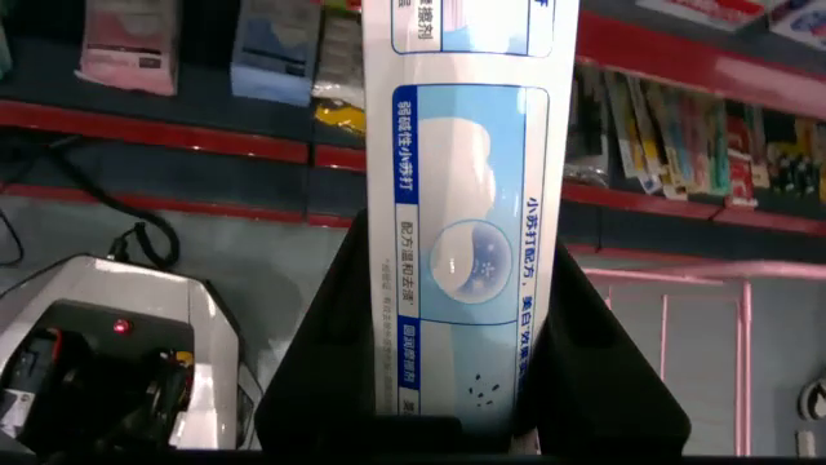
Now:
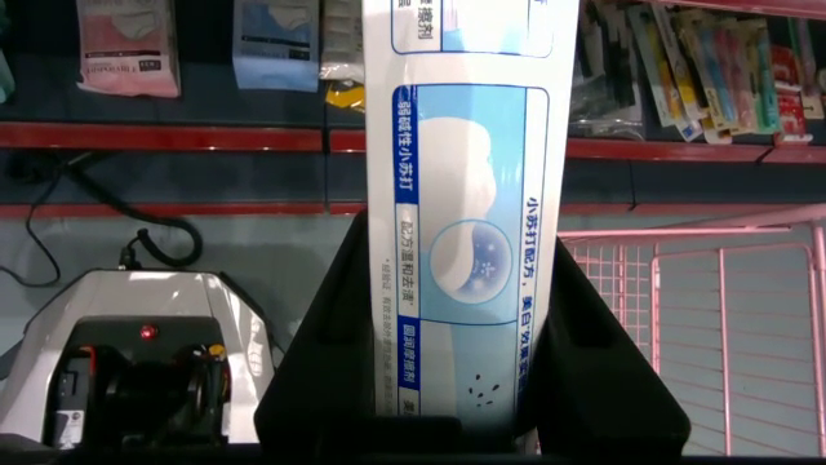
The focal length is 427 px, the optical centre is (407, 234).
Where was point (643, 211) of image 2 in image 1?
[606, 254]
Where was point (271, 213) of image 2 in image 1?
[249, 218]
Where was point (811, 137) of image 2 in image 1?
[756, 202]
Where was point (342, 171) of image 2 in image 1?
[324, 184]
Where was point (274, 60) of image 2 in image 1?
[270, 72]
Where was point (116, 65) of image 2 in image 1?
[116, 59]
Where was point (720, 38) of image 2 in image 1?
[683, 104]
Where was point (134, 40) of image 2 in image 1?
[138, 38]
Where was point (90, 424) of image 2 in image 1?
[38, 410]
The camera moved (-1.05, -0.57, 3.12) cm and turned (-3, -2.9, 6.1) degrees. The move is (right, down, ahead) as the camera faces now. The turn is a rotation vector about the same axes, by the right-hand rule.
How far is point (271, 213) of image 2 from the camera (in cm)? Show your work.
Match in image 1: (249, 218)
Lens distortion: small
Corrected for the turn = (249, 218) rotated by (3, 2.9, -6.1) degrees = (271, 212)
Parallax in y = 212 - 213 = -1 px, too small to triangulate
Depth ~ 107.8 cm
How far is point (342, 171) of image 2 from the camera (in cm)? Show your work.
Match in image 1: (324, 184)
Lens distortion: small
Corrected for the turn = (324, 184) rotated by (3, 2.9, -6.1) degrees = (340, 170)
Parallax in x = 340 - 342 = -2 px, too small to triangulate
Depth ~ 107.0 cm
